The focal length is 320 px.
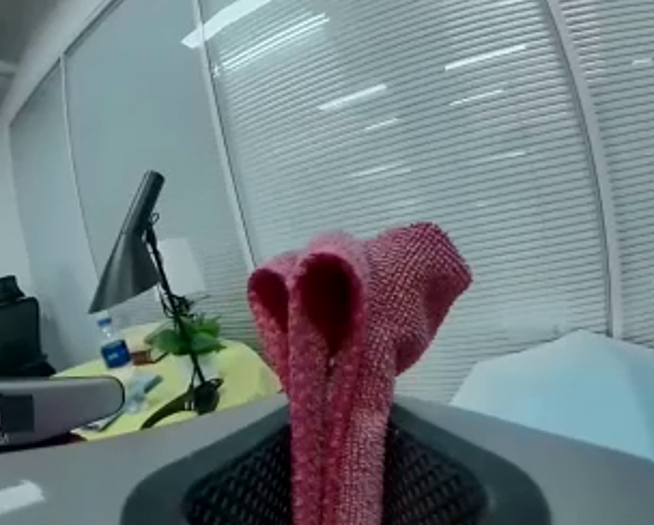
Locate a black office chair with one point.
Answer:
(9,315)

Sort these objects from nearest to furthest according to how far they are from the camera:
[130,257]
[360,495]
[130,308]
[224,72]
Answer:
[360,495], [130,257], [224,72], [130,308]

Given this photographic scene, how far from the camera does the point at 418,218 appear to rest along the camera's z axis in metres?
0.883

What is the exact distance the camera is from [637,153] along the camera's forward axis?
595mm

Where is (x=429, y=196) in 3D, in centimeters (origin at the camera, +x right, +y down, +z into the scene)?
(28.2, -17.8, 85.5)

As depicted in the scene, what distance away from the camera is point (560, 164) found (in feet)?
2.295

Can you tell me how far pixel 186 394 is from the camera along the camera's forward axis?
67.8 cm

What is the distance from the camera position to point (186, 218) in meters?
1.200

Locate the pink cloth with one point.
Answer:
(349, 298)

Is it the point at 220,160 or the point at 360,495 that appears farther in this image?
the point at 220,160

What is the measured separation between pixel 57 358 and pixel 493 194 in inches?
120.51

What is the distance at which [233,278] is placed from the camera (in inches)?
46.29

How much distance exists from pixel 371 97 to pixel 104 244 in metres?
1.452

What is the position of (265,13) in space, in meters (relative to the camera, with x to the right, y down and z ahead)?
(-0.214, -0.814, 0.886)

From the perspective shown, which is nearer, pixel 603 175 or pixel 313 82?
pixel 603 175

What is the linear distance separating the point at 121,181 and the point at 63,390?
1.468 m

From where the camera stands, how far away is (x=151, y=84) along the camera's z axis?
44.66 inches

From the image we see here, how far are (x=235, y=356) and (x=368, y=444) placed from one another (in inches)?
36.25

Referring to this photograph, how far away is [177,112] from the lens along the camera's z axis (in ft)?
3.638
